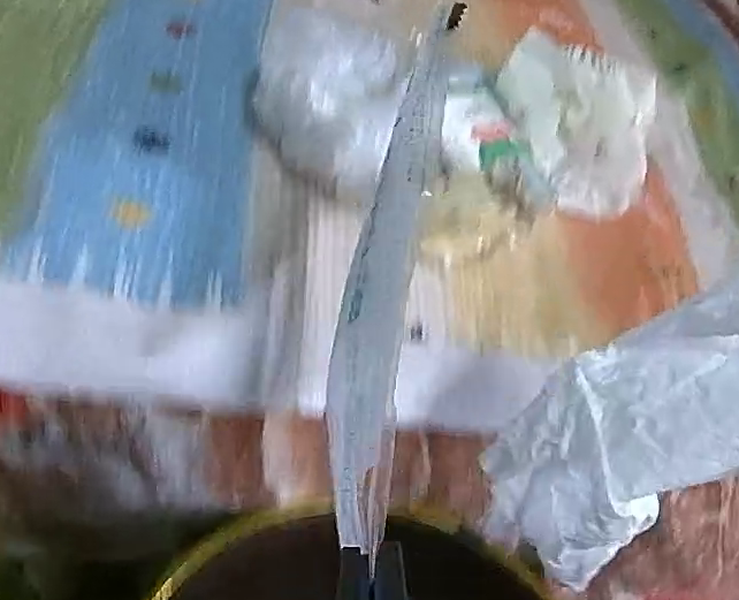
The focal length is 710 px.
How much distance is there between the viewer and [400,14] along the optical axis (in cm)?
54.9

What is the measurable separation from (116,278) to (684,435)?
0.250 metres

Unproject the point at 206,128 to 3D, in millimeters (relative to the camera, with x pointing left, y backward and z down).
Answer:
(93, -392, -100)

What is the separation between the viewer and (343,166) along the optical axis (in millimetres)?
340

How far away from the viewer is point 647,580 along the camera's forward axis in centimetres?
40.5

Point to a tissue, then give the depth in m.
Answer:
(692, 388), 0.161 m

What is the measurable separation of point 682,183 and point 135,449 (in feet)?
1.526

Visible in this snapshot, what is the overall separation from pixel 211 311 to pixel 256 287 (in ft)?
0.084

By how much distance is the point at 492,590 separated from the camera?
352mm

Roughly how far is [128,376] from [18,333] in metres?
0.053

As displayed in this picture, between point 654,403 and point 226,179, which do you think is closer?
point 654,403

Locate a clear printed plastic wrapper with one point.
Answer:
(383,285)

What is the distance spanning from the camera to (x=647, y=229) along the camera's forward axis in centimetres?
46.6

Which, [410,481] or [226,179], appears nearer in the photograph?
[410,481]

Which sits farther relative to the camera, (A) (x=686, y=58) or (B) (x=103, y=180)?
(A) (x=686, y=58)

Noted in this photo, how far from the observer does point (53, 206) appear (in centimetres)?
32.5

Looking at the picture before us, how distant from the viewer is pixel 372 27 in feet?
1.717

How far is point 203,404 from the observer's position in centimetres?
30.0

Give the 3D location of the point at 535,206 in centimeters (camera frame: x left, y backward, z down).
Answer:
(-9.2, -38.7, -5.3)
